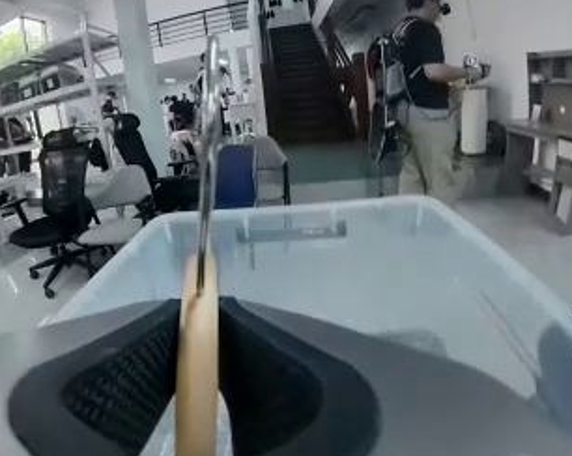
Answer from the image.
From where this photo was taken, how far away is point <143, 135>? (in m)
Answer: ~2.17 m
Point to any container.
Answer: <412, 249>
